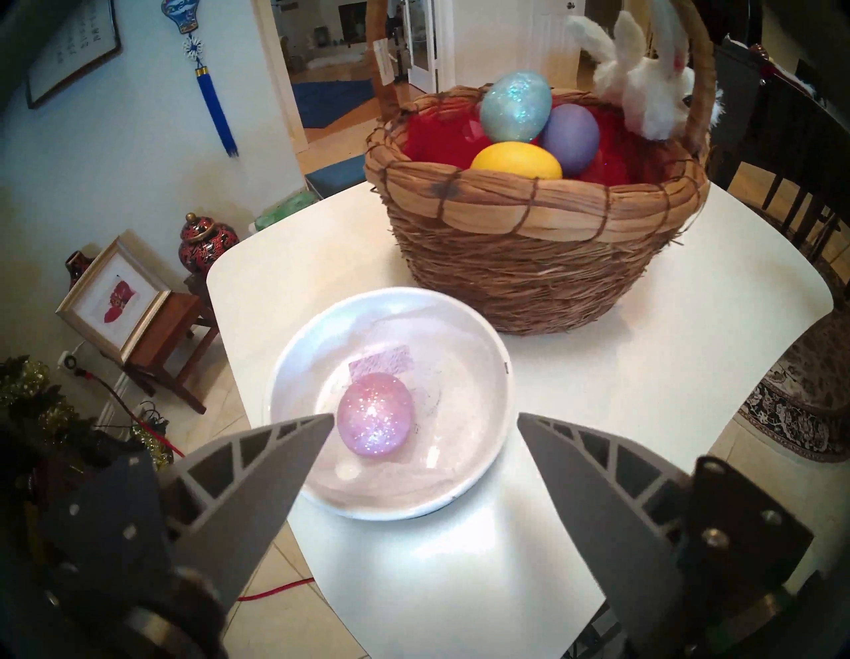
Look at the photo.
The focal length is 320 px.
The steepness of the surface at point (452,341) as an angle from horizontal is 65 deg.
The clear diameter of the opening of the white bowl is 0.128 metres.
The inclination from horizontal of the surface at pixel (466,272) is 84 deg.
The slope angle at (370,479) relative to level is 40 deg.
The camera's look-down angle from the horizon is 52 deg.
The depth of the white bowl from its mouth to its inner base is 0.040 metres.
